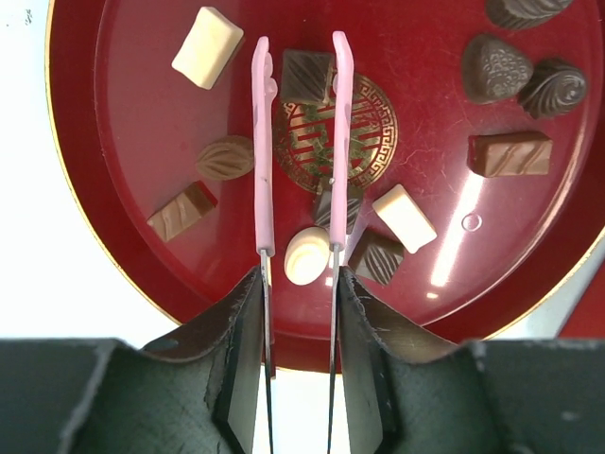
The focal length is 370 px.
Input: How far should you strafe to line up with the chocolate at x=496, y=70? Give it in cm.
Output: 9.4 to the right
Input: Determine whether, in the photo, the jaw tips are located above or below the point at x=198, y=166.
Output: below
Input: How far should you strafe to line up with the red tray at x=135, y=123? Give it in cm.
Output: 9.8 to the left
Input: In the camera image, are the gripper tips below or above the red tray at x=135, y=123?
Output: below
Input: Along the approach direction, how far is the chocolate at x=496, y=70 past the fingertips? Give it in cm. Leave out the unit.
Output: 9.0
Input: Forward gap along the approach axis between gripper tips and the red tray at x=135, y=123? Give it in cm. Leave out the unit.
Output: 10.5
